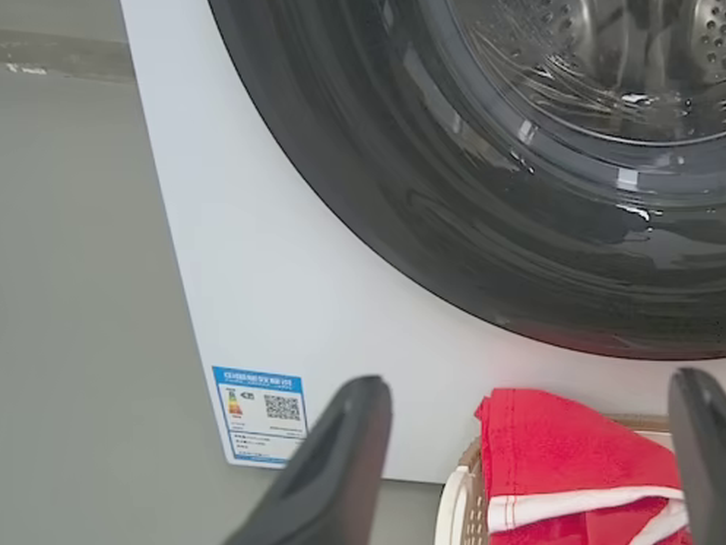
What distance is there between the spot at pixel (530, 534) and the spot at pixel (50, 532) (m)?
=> approximately 0.358 m
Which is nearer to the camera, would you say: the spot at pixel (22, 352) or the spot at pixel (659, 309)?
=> the spot at pixel (659, 309)
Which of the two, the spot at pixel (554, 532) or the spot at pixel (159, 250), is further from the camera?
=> the spot at pixel (159, 250)
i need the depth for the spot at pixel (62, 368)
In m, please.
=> approximately 0.702 m
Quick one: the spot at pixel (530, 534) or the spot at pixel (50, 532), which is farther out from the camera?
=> the spot at pixel (50, 532)
